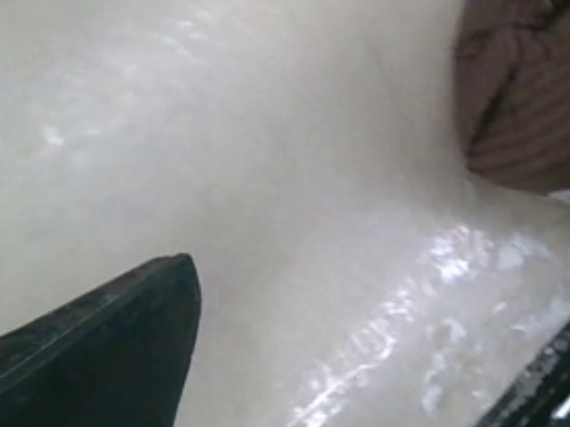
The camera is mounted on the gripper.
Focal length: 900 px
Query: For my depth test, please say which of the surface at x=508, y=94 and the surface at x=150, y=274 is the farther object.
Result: surface at x=508, y=94
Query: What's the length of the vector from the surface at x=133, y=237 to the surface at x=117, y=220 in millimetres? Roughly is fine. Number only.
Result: 6
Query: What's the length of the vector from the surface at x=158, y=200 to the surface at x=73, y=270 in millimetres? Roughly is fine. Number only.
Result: 26
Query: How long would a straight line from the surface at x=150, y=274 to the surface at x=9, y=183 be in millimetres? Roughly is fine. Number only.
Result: 111
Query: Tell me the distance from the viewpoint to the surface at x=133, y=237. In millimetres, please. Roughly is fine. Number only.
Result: 245
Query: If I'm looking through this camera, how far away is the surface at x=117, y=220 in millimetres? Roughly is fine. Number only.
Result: 245
